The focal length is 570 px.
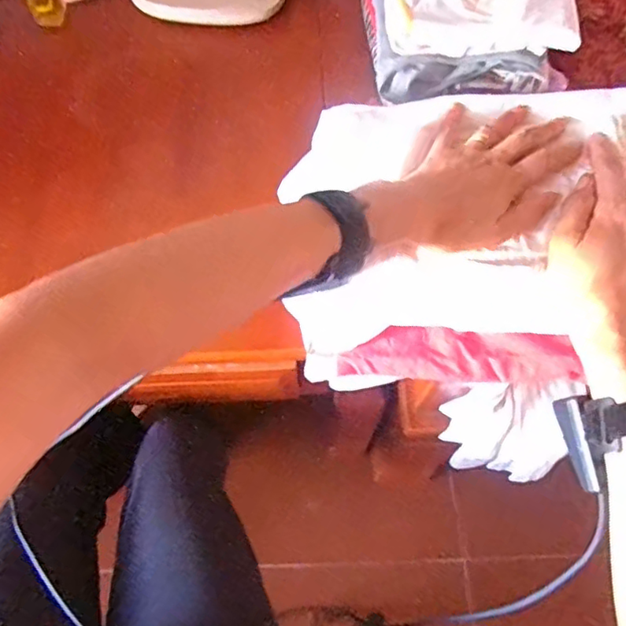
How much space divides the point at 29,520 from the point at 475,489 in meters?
0.750

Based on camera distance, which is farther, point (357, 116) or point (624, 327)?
point (357, 116)

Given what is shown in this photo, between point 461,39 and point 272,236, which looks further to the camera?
point 461,39

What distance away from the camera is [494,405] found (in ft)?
2.181

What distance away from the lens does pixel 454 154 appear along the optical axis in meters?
0.445

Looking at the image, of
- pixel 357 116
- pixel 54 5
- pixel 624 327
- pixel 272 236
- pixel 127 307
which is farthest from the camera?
pixel 54 5

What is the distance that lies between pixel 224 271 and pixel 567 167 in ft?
0.974

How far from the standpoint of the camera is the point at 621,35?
75.8 cm

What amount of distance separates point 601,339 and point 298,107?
50.4cm

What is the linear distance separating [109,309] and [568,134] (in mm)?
391

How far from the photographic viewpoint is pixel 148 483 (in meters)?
0.603

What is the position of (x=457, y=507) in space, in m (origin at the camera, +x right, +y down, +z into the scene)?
(0.256, 0.347, 1.037)

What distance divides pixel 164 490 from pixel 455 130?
45.2cm

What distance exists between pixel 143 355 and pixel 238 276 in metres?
0.074

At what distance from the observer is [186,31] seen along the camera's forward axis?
30.73 inches

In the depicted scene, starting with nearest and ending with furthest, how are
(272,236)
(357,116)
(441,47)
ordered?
(272,236) → (357,116) → (441,47)

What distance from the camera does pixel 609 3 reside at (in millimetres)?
740

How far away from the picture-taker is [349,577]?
0.996 meters

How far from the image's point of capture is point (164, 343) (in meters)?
0.310

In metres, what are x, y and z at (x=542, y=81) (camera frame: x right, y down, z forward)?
(0.226, -0.229, 0.582)

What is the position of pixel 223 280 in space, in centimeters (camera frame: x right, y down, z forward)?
(-5.3, -1.9, 32.9)

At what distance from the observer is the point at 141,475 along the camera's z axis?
60.9 centimetres

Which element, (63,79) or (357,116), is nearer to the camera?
(357,116)
